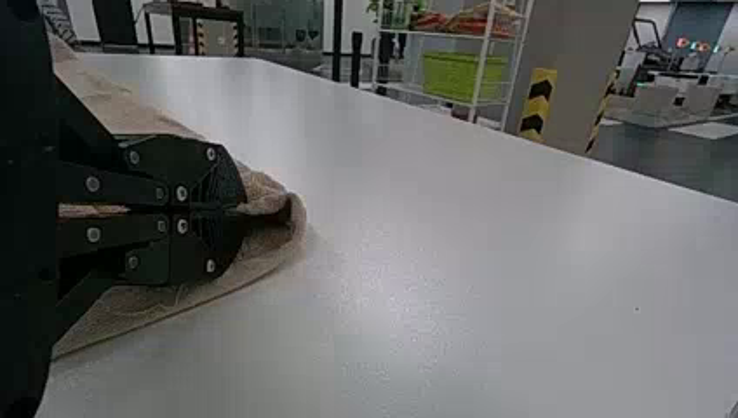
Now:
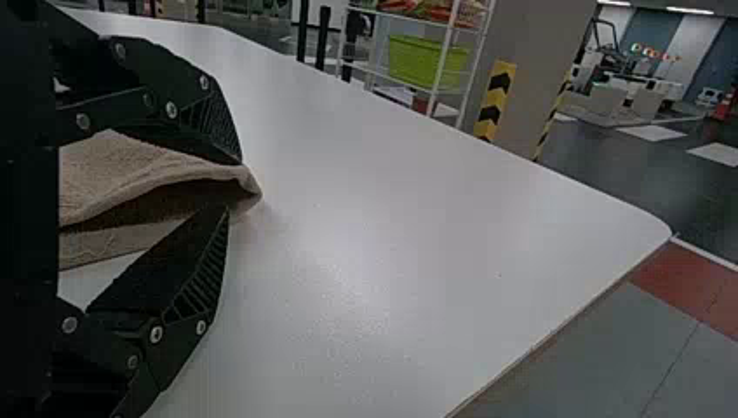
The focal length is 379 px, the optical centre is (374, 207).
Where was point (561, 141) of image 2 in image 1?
[609, 147]
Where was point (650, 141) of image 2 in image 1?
[710, 140]
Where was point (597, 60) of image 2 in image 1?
[640, 59]
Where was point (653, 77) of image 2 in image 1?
[705, 72]
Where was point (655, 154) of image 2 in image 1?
[718, 152]
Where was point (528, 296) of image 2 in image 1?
[683, 339]
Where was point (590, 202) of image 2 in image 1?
[706, 210]
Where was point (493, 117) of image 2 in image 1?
[536, 126]
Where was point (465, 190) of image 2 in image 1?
[552, 204]
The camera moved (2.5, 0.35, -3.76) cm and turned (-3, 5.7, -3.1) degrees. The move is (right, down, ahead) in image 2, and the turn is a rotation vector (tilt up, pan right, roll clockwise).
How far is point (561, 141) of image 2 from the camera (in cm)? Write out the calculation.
Match in image 1: (609, 147)
Lens distortion: small
Corrected for the turn = (609, 147) rotated by (3, -5.7, 3.1) degrees = (565, 142)
Parallax in x = 565 - 561 = 4 px, too small to triangulate
Estimated depth ≈ 438.9 cm
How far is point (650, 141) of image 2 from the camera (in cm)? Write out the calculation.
Match in image 1: (710, 140)
Lens distortion: small
Corrected for the turn = (710, 140) rotated by (3, -5.7, 3.1) degrees = (654, 141)
Parallax in x = 654 - 650 = 4 px, too small to triangulate
Estimated depth ≈ 539.7 cm
